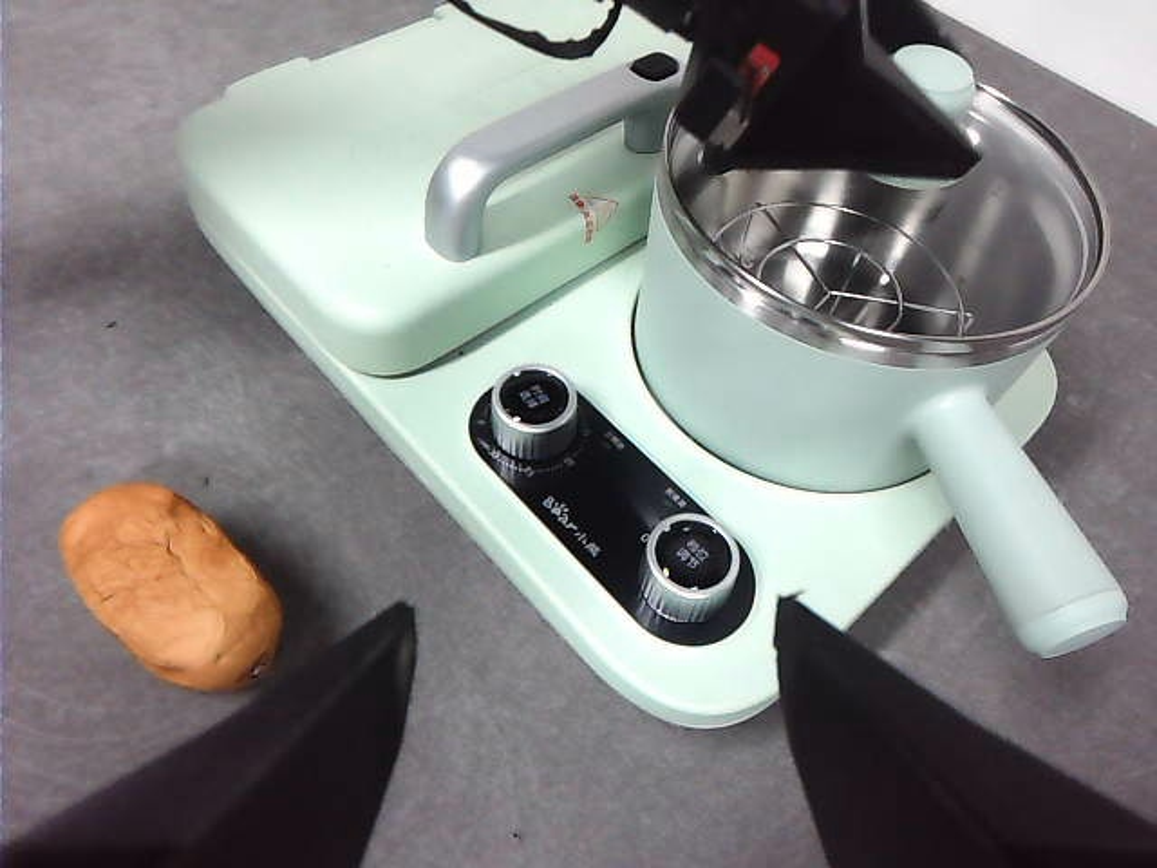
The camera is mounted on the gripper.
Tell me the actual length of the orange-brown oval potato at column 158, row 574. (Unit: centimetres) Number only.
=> 9.3
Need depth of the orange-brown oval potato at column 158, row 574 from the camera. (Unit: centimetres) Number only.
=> 29.4
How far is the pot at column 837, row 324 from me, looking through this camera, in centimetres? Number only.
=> 25.3
